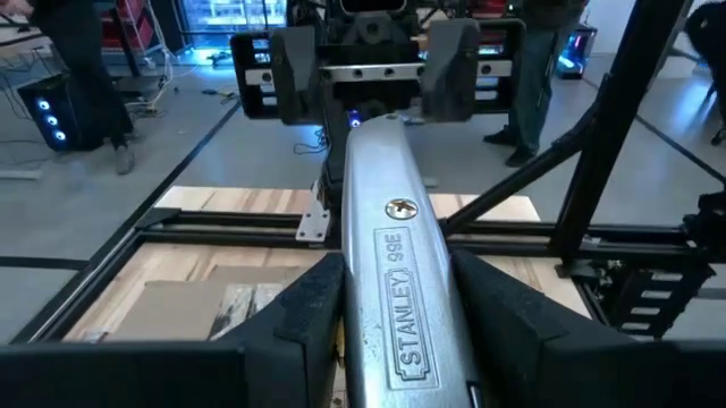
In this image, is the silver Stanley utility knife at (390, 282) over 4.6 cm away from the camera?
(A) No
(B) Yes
(B) Yes

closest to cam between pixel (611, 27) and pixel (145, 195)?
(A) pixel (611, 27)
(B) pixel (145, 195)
(B) pixel (145, 195)

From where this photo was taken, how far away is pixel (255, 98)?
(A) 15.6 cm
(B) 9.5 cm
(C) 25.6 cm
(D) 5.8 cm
(C) 25.6 cm

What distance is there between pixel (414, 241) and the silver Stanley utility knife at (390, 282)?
1.6 cm

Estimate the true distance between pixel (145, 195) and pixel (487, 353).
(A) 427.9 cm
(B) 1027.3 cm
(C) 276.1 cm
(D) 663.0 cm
(C) 276.1 cm

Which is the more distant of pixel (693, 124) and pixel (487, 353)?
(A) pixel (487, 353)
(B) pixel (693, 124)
(B) pixel (693, 124)

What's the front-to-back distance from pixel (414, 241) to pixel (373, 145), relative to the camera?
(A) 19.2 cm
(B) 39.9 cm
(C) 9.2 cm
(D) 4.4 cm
(D) 4.4 cm

